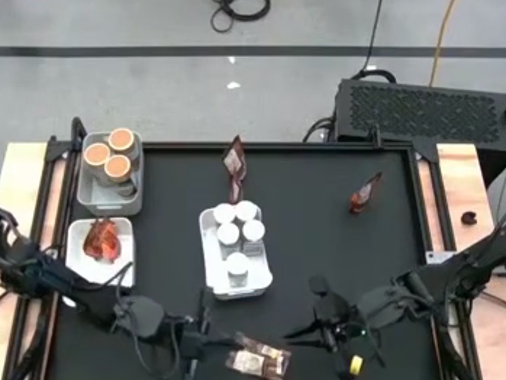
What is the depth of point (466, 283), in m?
0.88
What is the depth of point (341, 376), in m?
0.74
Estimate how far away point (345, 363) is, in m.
0.74
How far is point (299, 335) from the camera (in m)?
0.83
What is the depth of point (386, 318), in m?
0.69
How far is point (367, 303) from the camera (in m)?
0.71
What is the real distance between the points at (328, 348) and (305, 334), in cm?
5.1
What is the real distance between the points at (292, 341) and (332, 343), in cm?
7.5
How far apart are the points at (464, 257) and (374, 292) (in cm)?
15.6
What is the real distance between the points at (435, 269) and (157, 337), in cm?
47.3
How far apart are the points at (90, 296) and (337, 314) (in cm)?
40.3
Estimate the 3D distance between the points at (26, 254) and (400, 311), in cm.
56.1
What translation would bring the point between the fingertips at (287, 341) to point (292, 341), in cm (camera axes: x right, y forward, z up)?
0.7, -1.0, 0.3
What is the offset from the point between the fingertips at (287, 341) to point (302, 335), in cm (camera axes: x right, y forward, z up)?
2.5, -0.7, 1.2
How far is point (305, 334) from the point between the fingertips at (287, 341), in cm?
3.5
